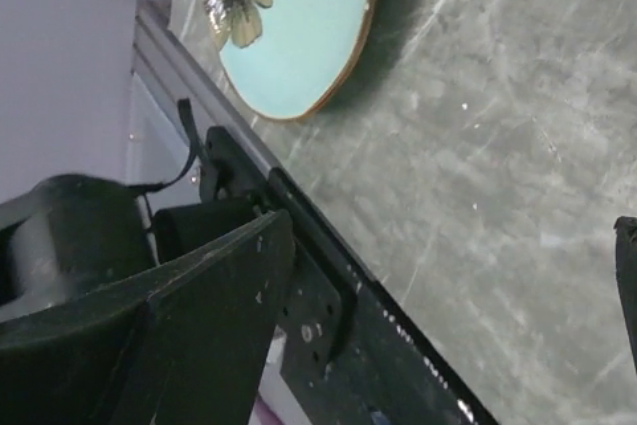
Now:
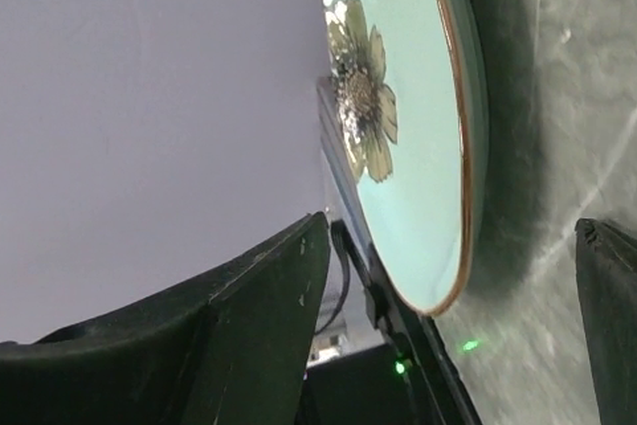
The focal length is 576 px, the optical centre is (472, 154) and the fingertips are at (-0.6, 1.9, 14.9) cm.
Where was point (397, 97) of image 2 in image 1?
out of view
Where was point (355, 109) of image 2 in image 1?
out of view
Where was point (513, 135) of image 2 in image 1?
out of view
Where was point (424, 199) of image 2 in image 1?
[304, 43]
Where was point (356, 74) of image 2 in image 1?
out of view
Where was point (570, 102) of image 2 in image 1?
out of view
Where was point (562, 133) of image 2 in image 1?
out of view
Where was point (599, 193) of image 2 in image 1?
out of view
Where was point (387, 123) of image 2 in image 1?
out of view
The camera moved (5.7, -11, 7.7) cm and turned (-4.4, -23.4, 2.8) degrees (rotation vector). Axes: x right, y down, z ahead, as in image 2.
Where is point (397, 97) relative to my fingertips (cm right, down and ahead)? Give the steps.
In image 1: out of view, so can't triangulate
Depth ~ 27.3 cm
Right of the camera = (x - centre x) * depth / focal length = (397 - 472) * 27.3 / 576 = -3.6 cm
Down from the camera = (y - centre y) * depth / focal length = (97 - 154) * 27.3 / 576 = -2.7 cm
Offset = (right, down, depth) - fingertips = (-3.6, -2.7, 27.3) - (-0.6, 1.9, 14.9) = (-3.0, -4.6, 12.4) cm
Between the fingers? no
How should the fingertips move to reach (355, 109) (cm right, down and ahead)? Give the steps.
In image 1: out of view, so can't triangulate
Depth ~ 32.3 cm
Right of the camera = (x - centre x) * depth / focal length = (355 - 472) * 32.3 / 576 = -6.6 cm
Down from the camera = (y - centre y) * depth / focal length = (109 - 154) * 32.3 / 576 = -2.5 cm
Offset = (right, down, depth) - fingertips = (-6.6, -2.5, 32.3) - (-0.6, 1.9, 14.9) = (-6.0, -4.4, 17.4) cm
Between the fingers? no
